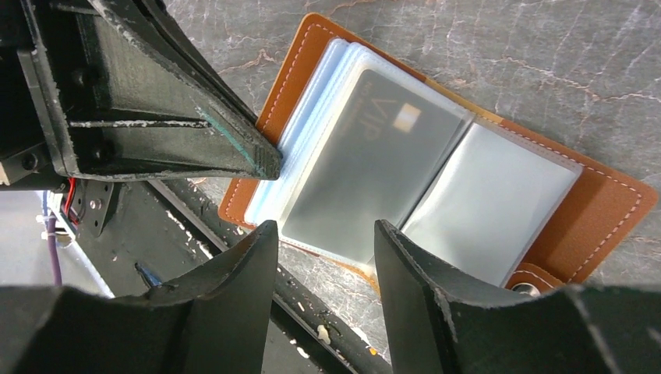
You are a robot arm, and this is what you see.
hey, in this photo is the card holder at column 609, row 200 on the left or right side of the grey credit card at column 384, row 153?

Right.

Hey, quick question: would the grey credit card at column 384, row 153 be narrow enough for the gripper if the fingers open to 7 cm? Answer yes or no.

Yes.

